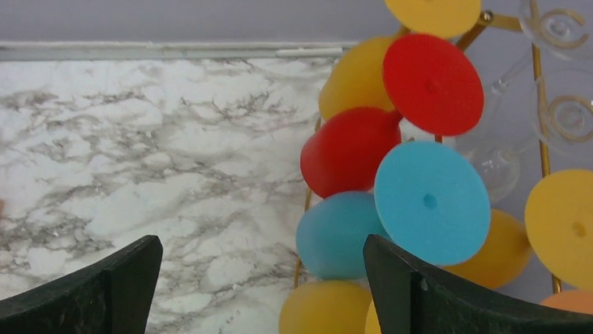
Query: Please report the left/right offset of the orange disc near (571, 207) from the gripper.
Result: 7 inches right
Query: In gripper-forward terms, how far away is the orange disc near (571, 207) from the tips?
Result: roughly 2 inches
